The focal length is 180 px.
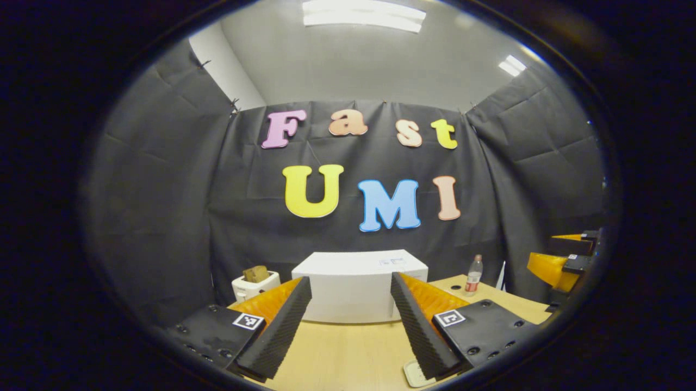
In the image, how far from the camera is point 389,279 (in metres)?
0.476

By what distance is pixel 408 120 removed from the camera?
1.121 m

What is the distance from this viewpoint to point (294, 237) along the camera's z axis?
0.927 m

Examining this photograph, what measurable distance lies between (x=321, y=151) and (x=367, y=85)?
1.840 meters

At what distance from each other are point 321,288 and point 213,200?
2.929 feet

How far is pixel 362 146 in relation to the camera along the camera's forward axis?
105.4 centimetres

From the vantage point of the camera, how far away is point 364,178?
1.015 m

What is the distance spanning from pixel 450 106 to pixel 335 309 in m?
2.914

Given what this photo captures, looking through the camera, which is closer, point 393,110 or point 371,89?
point 393,110

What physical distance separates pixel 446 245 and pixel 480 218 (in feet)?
1.139

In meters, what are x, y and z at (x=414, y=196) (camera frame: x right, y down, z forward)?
(0.404, -0.022, 1.005)

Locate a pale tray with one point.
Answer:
(414, 374)

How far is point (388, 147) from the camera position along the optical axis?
1.055 metres

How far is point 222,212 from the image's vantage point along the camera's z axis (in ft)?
2.806

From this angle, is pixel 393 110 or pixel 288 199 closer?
pixel 288 199

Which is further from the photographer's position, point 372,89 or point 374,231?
point 372,89

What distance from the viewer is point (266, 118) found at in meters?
1.086

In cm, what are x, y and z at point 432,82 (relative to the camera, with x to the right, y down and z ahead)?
(111.6, -177.9, 160.4)
